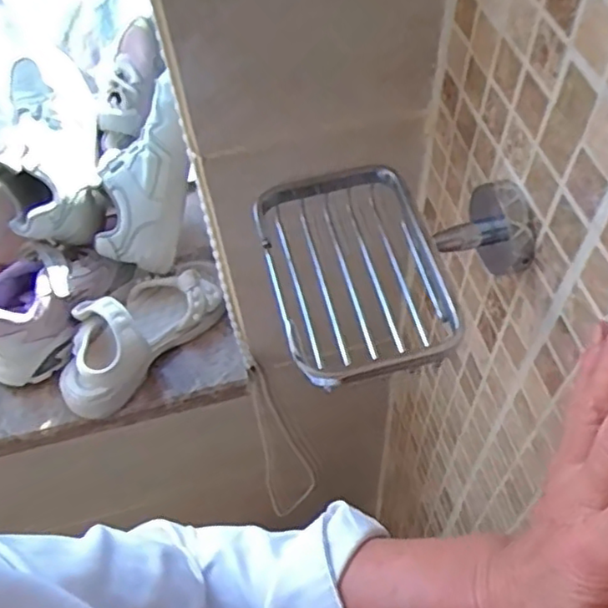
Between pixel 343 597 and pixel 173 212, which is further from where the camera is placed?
pixel 173 212

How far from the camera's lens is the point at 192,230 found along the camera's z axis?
734mm

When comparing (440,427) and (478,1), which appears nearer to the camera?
(478,1)

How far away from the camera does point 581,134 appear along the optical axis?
0.279 meters

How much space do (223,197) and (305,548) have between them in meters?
0.249

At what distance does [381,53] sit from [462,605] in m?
0.316

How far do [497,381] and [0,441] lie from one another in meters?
0.458

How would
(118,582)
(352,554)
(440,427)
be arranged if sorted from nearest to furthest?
(118,582)
(352,554)
(440,427)

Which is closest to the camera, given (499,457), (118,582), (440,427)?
(118,582)

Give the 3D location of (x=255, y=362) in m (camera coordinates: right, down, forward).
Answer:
(-0.049, 0.059, 0.650)

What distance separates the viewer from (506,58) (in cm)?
33.1

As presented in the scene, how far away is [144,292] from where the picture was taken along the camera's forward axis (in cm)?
65.6

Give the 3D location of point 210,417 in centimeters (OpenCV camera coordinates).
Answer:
(-10.0, 12.1, 68.9)

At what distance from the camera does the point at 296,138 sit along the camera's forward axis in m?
0.445

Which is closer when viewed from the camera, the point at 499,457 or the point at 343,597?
the point at 343,597

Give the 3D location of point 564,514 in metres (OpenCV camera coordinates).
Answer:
(0.110, 0.089, 0.272)

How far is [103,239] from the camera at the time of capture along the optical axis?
616 millimetres

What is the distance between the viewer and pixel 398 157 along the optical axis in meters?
0.481

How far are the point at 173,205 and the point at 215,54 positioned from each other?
26.1 centimetres

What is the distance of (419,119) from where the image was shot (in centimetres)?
45.0

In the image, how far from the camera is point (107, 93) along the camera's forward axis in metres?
0.668

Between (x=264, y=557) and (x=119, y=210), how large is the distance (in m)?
0.373

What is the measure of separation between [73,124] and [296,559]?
1.517ft
